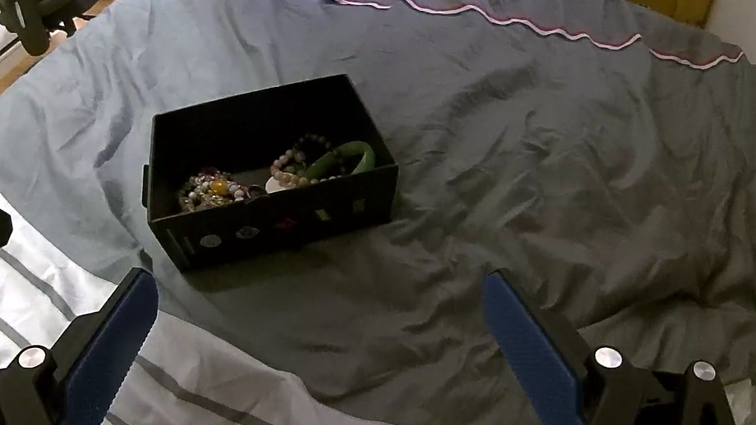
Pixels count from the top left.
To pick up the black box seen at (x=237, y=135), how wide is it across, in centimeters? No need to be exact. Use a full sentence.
In reality, the black box seen at (x=237, y=135) is 18 centimeters wide.

